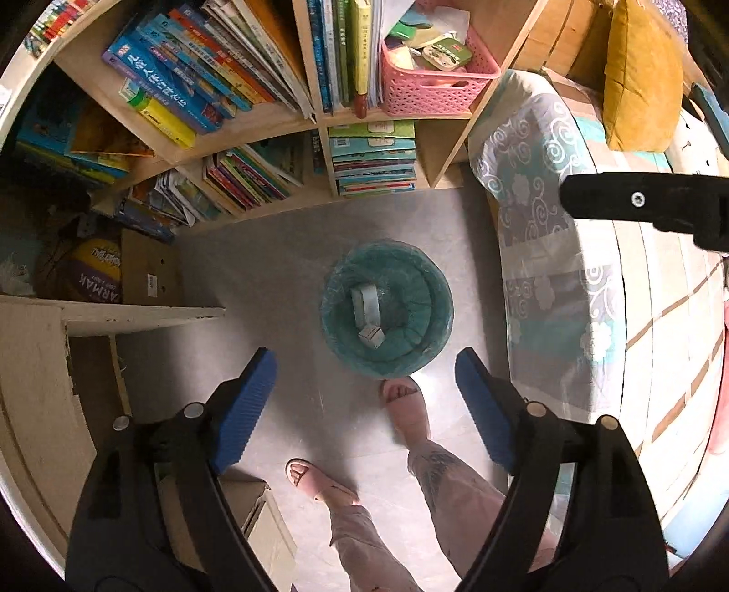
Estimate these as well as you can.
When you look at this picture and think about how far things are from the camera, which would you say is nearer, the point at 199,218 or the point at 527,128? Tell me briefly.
The point at 527,128.

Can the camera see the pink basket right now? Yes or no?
Yes.

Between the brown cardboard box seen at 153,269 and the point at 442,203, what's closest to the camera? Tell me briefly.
Closer: the brown cardboard box seen at 153,269

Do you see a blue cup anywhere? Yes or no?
No.

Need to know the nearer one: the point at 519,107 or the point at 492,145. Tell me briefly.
Going with the point at 519,107.

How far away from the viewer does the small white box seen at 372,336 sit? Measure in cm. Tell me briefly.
65.0 cm or so.

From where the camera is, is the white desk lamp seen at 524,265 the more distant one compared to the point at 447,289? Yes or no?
I can't spot any white desk lamp.

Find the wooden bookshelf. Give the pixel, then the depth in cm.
274,123, 41.4 cm

